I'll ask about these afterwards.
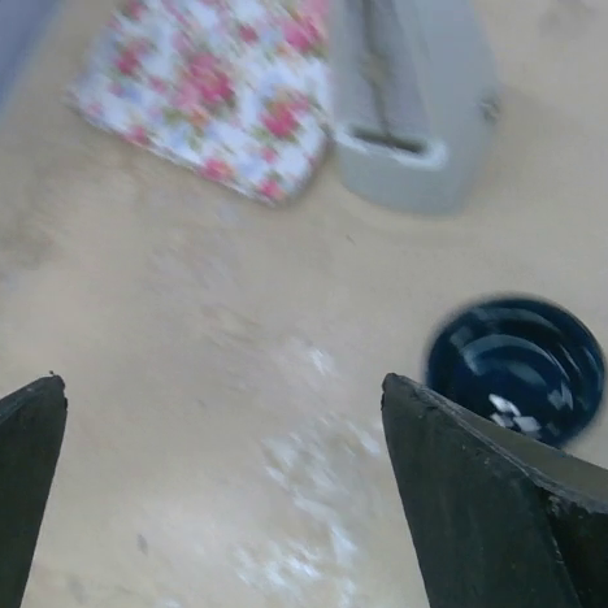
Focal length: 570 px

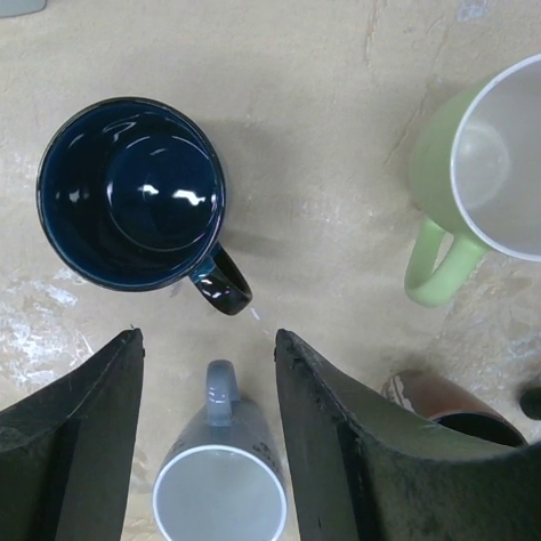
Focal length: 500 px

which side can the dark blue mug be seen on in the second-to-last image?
right
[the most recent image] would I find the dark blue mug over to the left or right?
left
